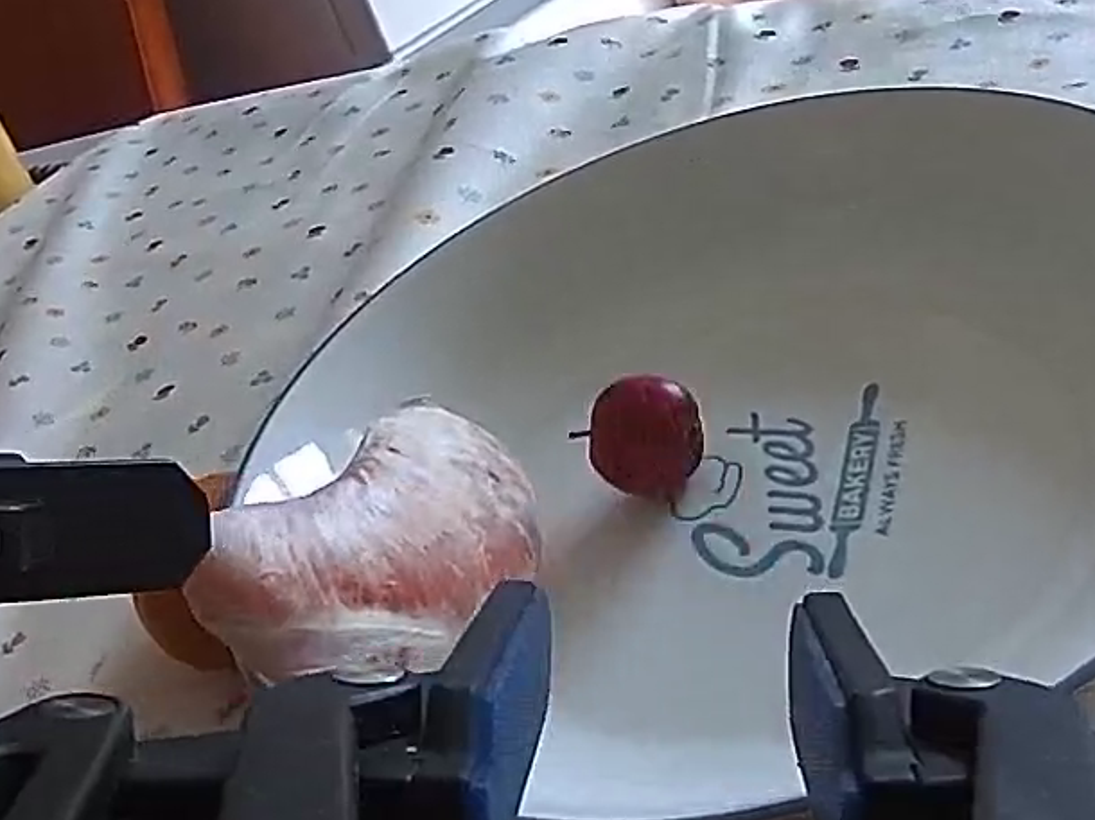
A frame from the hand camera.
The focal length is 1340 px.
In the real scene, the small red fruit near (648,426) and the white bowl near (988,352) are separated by 7.3 cm, point to point.
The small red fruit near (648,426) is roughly 2.4 cm across.
